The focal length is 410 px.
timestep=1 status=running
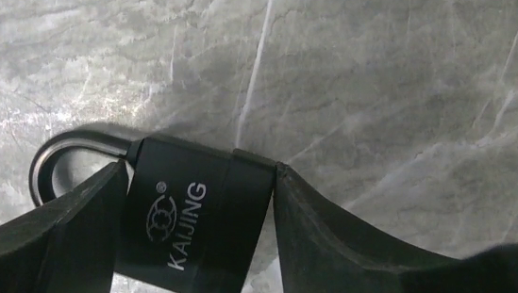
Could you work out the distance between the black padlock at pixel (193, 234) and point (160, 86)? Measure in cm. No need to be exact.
6 cm

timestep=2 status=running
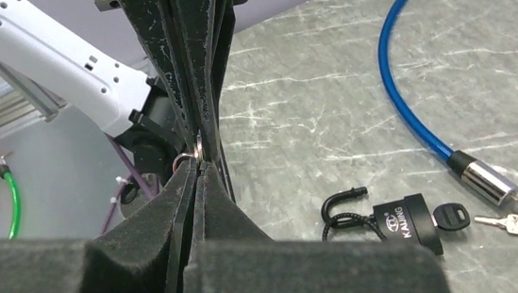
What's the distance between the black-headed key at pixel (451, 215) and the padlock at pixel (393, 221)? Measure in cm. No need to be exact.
5 cm

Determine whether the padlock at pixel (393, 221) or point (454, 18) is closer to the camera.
The padlock at pixel (393, 221)

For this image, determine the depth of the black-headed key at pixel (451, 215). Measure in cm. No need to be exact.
40 cm

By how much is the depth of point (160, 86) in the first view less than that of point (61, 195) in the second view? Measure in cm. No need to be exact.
44 cm

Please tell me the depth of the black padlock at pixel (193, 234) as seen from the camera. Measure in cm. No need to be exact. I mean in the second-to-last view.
14 cm

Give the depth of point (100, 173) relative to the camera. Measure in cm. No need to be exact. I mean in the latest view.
59 cm

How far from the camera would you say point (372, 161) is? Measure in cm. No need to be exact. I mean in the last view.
48 cm

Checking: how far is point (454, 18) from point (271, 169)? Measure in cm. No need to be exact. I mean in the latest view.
32 cm

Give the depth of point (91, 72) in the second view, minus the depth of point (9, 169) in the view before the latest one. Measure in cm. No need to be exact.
22 cm

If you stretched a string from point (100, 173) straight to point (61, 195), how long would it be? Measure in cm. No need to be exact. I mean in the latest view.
7 cm

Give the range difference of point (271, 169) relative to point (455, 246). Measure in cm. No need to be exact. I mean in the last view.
11 cm

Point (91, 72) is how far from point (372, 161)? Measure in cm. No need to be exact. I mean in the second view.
32 cm

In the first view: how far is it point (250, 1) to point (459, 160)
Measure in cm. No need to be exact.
10 cm

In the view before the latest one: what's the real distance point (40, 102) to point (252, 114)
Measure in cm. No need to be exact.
8 cm

